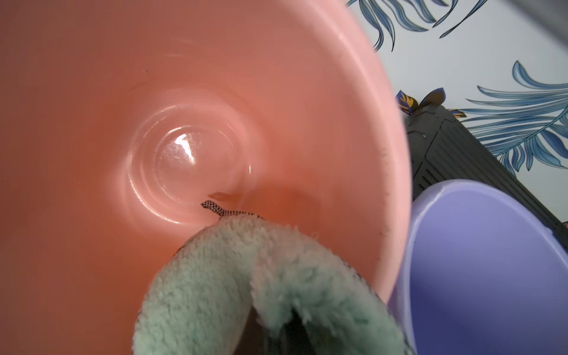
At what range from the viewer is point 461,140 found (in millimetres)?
367

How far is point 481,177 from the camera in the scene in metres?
0.35

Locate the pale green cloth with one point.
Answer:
[245, 276]

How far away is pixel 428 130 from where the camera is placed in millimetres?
352

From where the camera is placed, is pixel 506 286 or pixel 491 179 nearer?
pixel 506 286

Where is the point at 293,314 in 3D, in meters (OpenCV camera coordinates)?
(0.006, 0.046, 0.069)

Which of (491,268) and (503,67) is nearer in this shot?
(491,268)

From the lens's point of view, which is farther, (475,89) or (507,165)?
(507,165)

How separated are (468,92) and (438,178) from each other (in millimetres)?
178

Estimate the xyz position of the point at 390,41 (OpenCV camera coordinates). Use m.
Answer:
(0.211, -0.229, 0.366)

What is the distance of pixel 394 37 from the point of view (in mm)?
358

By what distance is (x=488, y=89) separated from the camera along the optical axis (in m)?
0.34

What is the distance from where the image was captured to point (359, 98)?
0.07 meters

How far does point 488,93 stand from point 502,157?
0.530 feet

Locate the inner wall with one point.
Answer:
(153, 92)

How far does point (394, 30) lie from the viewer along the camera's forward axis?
0.35 metres

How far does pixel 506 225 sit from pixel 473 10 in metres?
0.30

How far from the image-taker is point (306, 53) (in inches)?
2.79

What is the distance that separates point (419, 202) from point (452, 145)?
29.5 centimetres
